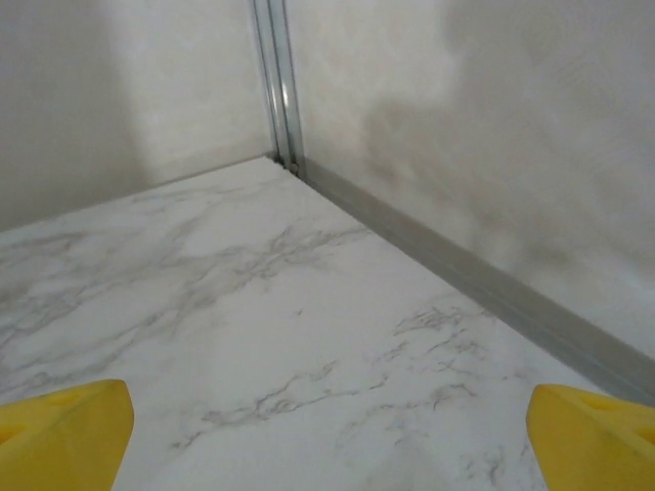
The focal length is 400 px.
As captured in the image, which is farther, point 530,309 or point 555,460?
point 530,309

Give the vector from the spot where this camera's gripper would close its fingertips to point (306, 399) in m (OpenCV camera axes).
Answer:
(-0.012, 0.047, 0.129)

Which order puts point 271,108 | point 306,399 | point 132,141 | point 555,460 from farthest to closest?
point 271,108, point 132,141, point 306,399, point 555,460

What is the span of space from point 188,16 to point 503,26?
35.3 cm

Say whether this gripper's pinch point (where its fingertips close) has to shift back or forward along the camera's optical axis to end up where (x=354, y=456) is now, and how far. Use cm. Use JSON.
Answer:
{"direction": "forward", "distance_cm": 10.0}

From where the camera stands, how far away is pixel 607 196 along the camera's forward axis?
0.230 meters

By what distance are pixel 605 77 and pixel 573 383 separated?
16.5 centimetres

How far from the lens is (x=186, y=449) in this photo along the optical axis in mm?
202

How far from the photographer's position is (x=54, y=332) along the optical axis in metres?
0.281

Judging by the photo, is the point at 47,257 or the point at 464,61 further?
the point at 47,257

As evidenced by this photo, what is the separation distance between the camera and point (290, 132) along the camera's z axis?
55.0 cm

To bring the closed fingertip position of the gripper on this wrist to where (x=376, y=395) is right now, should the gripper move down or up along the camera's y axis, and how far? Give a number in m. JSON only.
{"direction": "down", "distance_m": 0.045}

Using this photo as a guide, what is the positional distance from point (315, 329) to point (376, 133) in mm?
225

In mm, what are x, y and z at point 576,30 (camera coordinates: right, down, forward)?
(134, -117, 214)

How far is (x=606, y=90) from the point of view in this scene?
212 millimetres

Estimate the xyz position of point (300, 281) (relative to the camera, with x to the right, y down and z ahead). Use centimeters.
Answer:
(-2.1, 2.5, 31.0)

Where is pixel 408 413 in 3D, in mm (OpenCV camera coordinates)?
(43, 86, 210)

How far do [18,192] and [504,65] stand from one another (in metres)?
0.490

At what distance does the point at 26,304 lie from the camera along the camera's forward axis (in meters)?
0.310

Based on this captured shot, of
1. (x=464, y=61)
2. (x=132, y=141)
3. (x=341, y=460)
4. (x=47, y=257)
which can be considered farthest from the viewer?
(x=132, y=141)

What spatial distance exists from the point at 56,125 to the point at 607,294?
52.4 cm

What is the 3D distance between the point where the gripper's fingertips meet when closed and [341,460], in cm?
11.9

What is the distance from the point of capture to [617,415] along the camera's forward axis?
7.4 cm

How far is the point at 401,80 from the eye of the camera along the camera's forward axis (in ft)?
1.130

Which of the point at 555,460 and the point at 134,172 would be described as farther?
the point at 134,172

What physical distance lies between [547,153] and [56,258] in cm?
40.5

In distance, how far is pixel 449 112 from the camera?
310 millimetres
